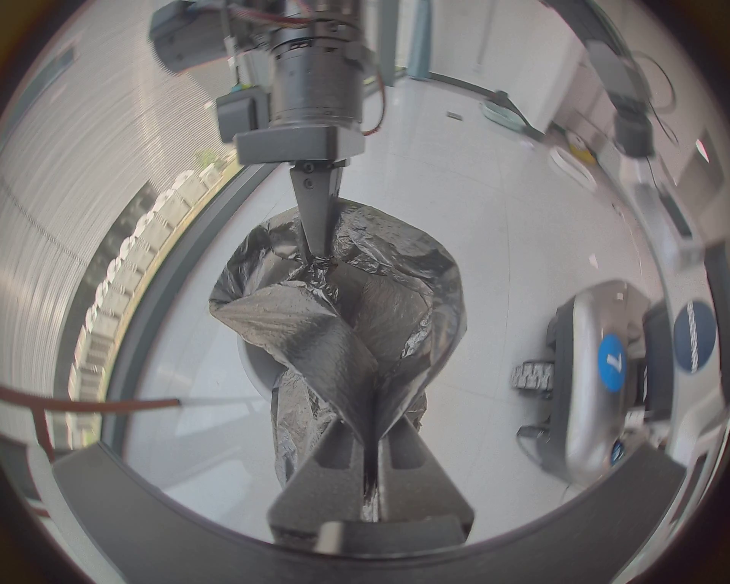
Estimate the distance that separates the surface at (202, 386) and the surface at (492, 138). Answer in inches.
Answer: My estimate is 70.5 inches.
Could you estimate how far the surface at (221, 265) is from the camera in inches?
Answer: It's 20.2 inches away.
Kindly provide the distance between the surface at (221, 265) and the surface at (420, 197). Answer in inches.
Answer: Straight line: 26.8 inches.
